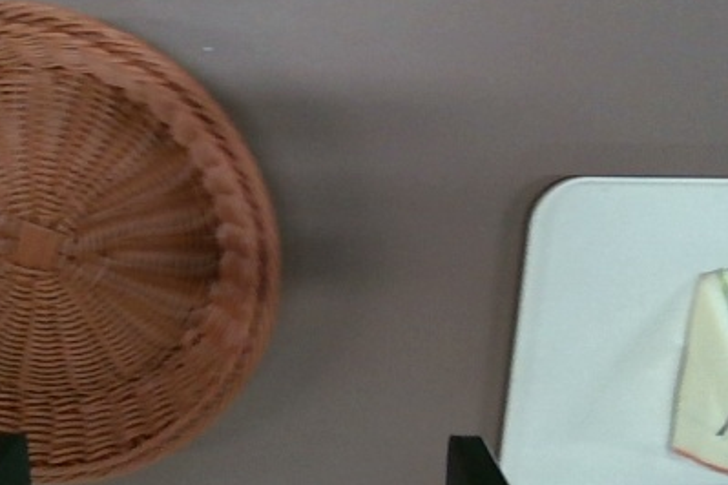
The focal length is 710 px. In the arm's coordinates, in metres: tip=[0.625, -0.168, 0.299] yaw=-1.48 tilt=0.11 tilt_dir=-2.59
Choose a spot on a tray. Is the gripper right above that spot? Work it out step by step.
Tray: pixel (603, 319)
Going straight down, the gripper lands at: (250, 199)
Error right in the image ≈ 0.241 m
Error up in the image ≈ -0.108 m
Image right, in the arm's axes = (cos(yaw), sin(yaw)) = (cos(-1.48), sin(-1.48)) = (0.091, -0.996)
Image up, in the arm's axes = (-sin(yaw), cos(yaw)) = (0.996, 0.091)
Move = error right · image right + error up · image up = 0.241 · (0.091, -0.996) + (-0.108) · (0.996, 0.091) = (-0.086, -0.250) m
Target = tip + move = (0.625, -0.168) + (-0.086, -0.250) = (0.539, -0.418) m
Distance to move = √((-0.086)² + (-0.250)²) = 0.264 m
Lined up (within 0.02 m)? 0.264 ≥ 0.02, so no
